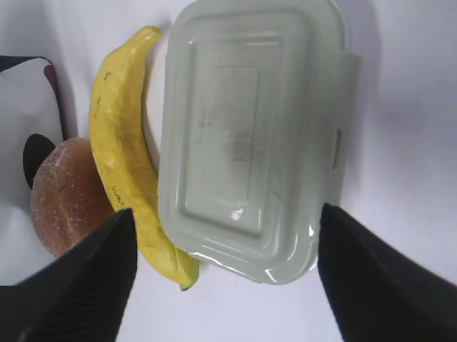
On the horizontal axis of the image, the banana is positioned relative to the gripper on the left.
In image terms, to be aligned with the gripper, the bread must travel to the right.
